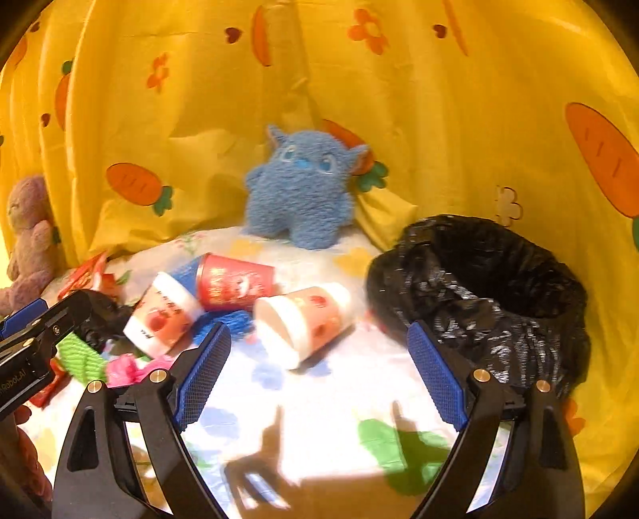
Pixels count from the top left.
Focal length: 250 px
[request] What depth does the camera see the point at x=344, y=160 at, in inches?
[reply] Depth: 15.3 inches.
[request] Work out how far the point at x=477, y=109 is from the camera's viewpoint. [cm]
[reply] Roughly 26.4 centimeters from the viewpoint.
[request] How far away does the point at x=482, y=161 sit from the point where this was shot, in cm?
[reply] Approximately 30.4 centimeters.
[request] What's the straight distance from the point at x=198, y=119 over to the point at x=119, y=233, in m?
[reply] It's about 0.262 meters.
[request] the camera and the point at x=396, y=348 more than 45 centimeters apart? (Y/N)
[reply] N
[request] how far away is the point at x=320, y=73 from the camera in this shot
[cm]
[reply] Around 32.3 centimeters.
